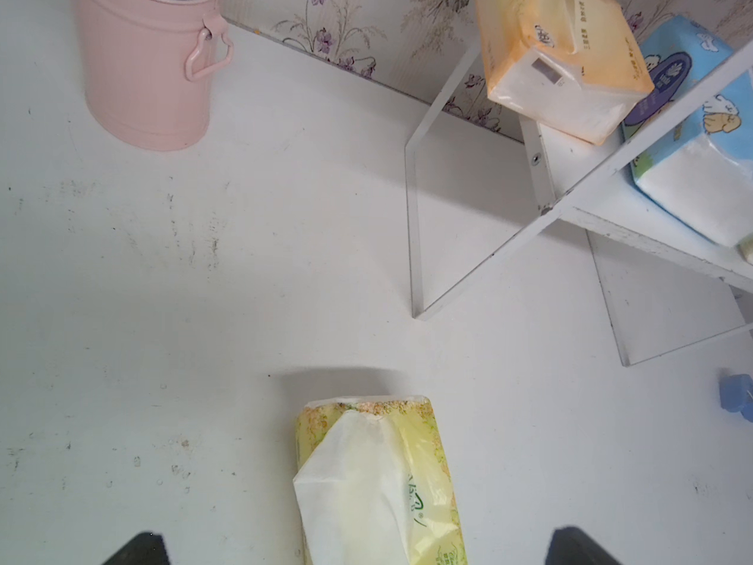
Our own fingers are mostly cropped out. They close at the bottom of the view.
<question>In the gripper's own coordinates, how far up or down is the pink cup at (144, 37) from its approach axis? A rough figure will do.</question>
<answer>Move 12 cm up.</answer>
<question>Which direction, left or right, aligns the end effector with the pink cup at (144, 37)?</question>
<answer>Left, that's it.</answer>
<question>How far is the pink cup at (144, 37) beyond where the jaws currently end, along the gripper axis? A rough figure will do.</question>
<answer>Approx. 23 cm.</answer>
